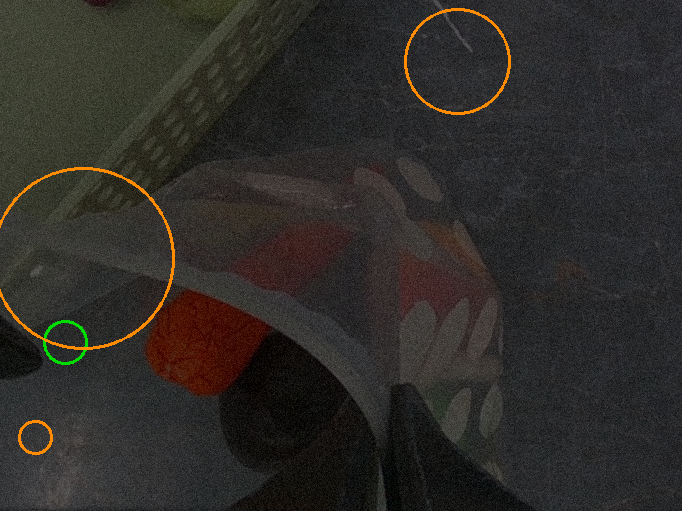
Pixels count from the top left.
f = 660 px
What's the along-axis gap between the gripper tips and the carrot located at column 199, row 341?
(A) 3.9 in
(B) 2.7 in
(B)
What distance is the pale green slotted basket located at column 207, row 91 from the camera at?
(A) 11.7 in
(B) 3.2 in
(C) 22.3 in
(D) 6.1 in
(A)
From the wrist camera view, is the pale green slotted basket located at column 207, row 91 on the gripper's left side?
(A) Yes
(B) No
(A)
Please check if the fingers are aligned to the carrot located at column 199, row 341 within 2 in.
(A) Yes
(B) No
(B)
